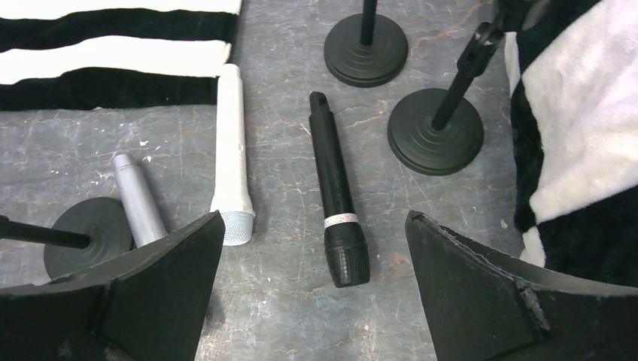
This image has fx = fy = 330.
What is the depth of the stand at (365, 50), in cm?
44.8
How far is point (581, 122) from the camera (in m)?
0.227
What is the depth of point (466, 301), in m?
0.091
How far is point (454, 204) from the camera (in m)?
0.368
